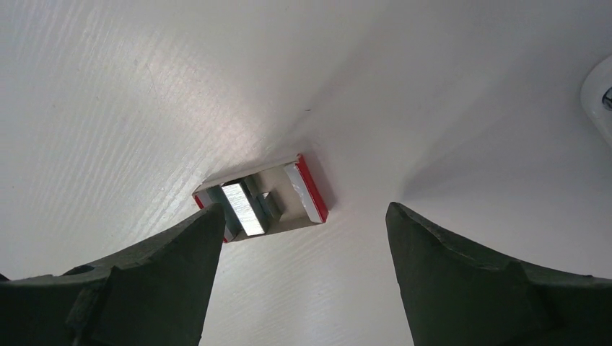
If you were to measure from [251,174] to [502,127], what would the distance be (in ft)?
0.390

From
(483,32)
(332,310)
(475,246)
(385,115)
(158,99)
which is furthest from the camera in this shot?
(332,310)

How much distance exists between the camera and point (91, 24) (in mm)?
146

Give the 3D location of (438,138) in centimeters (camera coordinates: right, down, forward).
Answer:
(5.7, -1.5, 13.7)

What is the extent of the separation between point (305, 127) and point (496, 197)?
0.314 ft

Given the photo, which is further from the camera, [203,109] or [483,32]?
[203,109]

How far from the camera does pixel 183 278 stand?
0.325 feet

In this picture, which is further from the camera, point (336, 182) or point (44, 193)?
point (44, 193)

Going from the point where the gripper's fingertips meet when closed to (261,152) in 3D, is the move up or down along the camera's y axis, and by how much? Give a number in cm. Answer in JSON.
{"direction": "up", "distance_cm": 2.8}

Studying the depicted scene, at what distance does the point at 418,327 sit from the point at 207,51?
0.143 m

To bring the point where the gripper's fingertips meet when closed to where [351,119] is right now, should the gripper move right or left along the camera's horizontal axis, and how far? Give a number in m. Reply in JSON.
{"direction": "right", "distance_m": 0.021}

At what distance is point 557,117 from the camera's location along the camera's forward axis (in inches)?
4.80

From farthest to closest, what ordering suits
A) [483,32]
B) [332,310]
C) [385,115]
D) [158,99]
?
[332,310]
[158,99]
[385,115]
[483,32]

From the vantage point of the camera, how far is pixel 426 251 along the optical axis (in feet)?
0.331

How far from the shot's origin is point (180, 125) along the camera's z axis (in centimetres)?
16.4

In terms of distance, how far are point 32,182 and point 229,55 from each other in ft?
0.608

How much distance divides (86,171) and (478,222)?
233 mm

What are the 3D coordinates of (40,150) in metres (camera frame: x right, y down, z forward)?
(-0.173, -0.015, 0.198)

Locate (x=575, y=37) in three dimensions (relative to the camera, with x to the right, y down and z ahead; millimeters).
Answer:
(94, -48, 108)

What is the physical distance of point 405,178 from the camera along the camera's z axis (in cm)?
15.0

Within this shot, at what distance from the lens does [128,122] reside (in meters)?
0.170

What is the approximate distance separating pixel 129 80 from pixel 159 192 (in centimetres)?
6.9

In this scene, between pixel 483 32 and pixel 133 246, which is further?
pixel 483 32

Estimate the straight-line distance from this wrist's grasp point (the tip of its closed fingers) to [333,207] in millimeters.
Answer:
24

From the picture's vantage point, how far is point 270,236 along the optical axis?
18.9cm

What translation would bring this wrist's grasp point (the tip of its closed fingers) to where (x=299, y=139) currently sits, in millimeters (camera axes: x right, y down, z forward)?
(-3, -34, 3)

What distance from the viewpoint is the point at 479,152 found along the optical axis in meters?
0.136
